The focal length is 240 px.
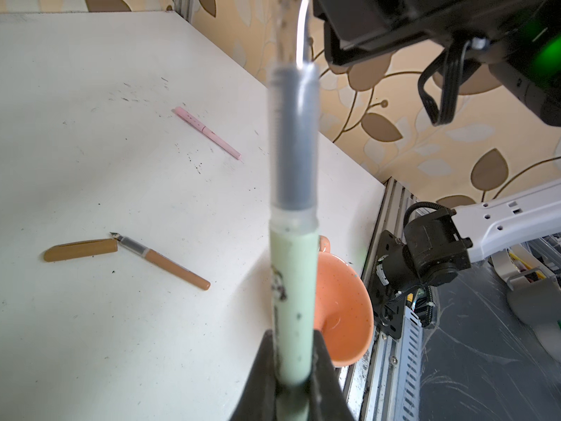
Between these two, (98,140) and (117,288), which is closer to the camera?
(117,288)

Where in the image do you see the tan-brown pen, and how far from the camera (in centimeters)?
[168, 262], 28.6 centimeters

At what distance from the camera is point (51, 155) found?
1.008 ft

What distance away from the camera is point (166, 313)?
10.43 inches

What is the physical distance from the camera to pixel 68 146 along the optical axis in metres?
0.322

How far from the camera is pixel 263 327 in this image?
0.977 ft

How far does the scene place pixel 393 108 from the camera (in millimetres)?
562

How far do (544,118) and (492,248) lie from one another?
0.649 feet

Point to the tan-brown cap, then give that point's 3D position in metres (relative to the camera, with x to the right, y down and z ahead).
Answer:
[80,249], at (-0.208, 0.038, 0.257)

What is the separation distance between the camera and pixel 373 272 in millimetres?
409

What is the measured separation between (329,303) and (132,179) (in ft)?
1.041

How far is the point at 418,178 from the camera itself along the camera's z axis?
0.617 meters

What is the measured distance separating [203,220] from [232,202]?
5.6 centimetres

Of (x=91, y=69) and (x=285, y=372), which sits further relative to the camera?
(x=91, y=69)

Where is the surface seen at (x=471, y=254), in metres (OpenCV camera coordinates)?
(0.253, 0.055, 0.295)

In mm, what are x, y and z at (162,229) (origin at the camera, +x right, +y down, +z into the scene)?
(-151, 23, 313)

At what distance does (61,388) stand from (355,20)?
12.51 inches

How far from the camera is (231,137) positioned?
0.460m

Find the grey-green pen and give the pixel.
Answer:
(293, 284)

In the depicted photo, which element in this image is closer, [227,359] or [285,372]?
[285,372]

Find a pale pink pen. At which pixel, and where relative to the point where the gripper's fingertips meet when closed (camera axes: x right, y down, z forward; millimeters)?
(208, 132), offset (-133, -181, 337)
